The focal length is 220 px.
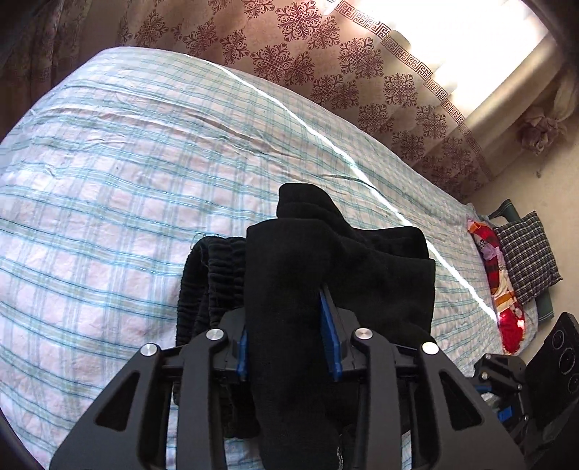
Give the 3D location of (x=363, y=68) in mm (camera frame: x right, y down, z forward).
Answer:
(262, -585, 576)

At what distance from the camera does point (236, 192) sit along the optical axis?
231 mm

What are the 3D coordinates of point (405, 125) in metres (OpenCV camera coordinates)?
(0.480, -0.453, 0.729)

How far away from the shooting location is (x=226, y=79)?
0.303 m

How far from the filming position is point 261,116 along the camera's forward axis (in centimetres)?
30.0

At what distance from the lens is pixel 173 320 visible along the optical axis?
0.453 feet

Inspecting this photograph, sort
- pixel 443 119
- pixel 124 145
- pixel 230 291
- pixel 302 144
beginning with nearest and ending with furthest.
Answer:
pixel 230 291
pixel 124 145
pixel 302 144
pixel 443 119

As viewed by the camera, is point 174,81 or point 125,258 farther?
point 174,81

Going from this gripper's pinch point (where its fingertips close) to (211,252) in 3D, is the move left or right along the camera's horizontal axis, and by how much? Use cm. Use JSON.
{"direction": "left", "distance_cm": 4.4}

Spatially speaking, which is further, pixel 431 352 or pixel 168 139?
pixel 168 139

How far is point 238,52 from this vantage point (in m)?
0.449

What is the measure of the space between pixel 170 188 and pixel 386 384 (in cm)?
21.4

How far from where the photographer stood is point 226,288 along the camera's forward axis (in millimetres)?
117

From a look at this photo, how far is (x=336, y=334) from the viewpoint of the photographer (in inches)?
3.08

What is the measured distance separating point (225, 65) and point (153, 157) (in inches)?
20.54

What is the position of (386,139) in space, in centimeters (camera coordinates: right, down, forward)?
(41.4, -41.0, 80.3)

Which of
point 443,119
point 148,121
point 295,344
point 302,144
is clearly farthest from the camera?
point 443,119

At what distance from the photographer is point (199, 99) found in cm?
24.3

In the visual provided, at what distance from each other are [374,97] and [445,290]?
0.667 meters

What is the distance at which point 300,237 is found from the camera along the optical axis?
118mm

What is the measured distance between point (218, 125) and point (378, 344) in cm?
28.0

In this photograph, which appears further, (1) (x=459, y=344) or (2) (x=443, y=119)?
(2) (x=443, y=119)

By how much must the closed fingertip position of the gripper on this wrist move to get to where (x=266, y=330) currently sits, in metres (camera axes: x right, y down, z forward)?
(-0.009, 0.006, -0.039)

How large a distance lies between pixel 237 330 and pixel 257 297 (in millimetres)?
20

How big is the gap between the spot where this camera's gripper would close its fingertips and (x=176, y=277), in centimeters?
8.9

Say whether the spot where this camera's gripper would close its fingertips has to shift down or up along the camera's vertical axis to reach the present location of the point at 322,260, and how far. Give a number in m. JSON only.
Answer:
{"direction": "up", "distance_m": 0.022}

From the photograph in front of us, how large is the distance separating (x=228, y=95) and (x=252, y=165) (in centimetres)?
13.9
